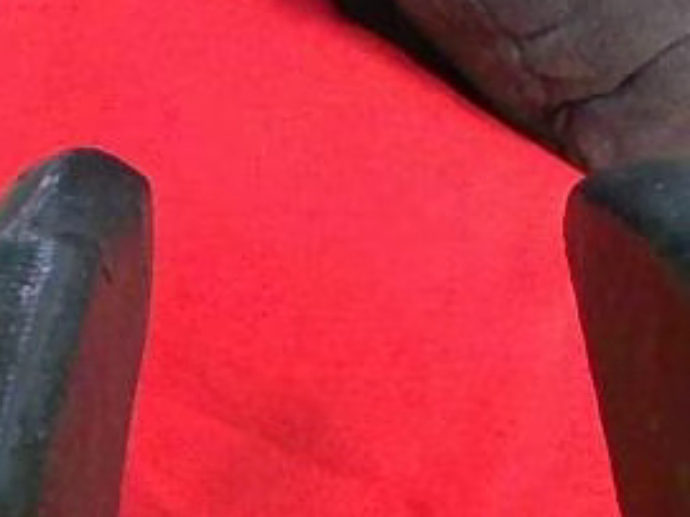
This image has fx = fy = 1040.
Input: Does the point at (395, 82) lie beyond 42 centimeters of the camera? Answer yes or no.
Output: no
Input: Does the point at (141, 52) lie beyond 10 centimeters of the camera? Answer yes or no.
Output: yes
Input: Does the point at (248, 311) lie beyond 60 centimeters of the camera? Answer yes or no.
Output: no
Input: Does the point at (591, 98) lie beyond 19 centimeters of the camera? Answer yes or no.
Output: yes
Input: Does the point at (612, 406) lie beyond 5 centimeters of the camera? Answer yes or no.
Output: yes
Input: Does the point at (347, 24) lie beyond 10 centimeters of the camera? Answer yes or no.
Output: yes
